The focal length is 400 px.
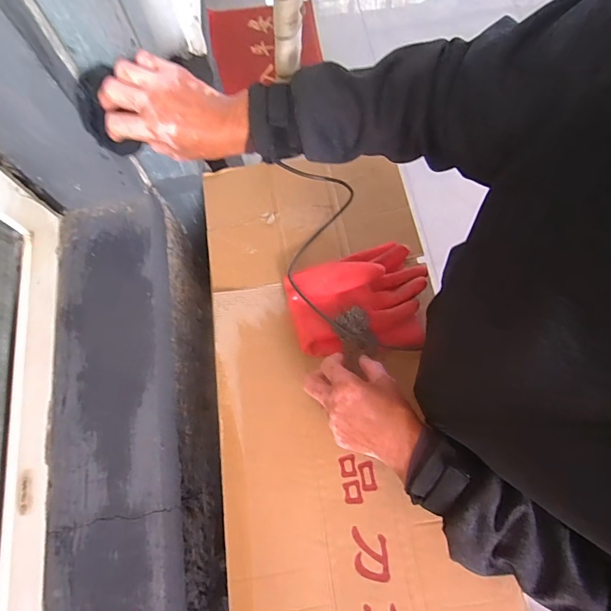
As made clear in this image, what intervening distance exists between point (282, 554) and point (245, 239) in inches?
16.87

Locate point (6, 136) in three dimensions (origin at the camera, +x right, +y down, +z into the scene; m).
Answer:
(-0.351, -0.198, 0.470)

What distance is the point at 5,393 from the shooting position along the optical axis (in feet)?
1.47

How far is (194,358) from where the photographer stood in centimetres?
81.9

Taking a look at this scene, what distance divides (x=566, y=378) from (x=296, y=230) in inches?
17.70

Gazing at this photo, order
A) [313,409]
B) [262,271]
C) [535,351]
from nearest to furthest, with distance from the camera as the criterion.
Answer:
1. [535,351]
2. [313,409]
3. [262,271]

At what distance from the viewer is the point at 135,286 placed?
57.5cm

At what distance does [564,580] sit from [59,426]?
56.6 cm

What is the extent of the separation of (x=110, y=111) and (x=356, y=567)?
0.59m

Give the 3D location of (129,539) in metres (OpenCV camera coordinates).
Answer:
(-0.207, 0.275, 0.468)

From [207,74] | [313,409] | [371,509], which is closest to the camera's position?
[371,509]

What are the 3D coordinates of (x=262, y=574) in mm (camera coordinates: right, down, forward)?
(-49, 304, 453)

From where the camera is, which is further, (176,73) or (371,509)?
(371,509)

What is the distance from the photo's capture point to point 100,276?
1.905ft

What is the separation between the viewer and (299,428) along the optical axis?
0.52 metres

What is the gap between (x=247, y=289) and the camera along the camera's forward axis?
598 mm

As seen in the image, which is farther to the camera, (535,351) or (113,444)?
(113,444)

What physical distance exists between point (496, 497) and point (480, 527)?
0.099 ft

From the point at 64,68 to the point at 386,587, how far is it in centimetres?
68.0

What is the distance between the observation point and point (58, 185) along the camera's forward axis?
561 millimetres

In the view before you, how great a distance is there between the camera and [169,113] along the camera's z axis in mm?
425

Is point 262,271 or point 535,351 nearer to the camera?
point 535,351

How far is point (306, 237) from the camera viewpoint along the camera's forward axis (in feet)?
2.08
